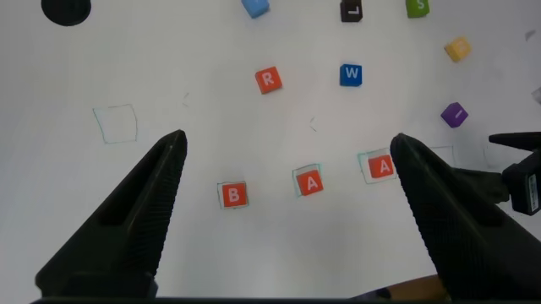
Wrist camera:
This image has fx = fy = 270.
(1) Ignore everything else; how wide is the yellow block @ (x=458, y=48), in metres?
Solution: 0.036 metres.
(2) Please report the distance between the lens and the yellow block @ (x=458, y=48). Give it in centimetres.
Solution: 44.8 centimetres.
